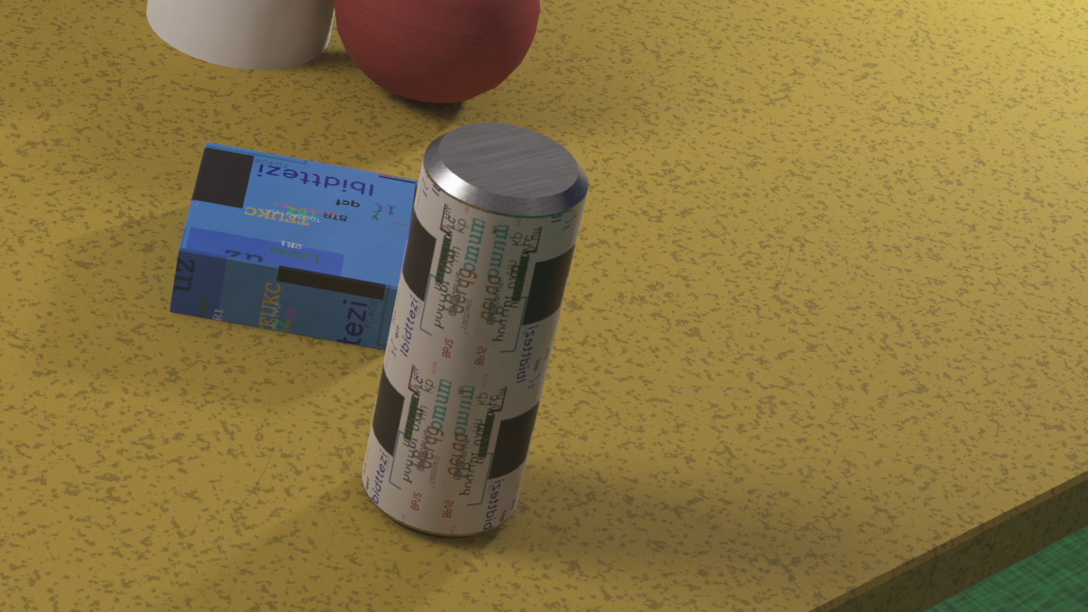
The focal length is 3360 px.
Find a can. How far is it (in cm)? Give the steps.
Pixel: (472, 328)
Opposite edges: (425, 534), (516, 126)
Size in the image = √((516 - 425)² + (534 - 126)²) = 418 px
Real size ≈ 14.0 cm
Distance from the camera = focal length · real size / size in the image = 3360 · 14.0 / 418 = 112.5 cm
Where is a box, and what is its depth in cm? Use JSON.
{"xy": [294, 246], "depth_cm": 119.6}
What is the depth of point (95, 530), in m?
1.083
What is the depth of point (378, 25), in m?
1.314
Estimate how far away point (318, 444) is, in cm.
114.5
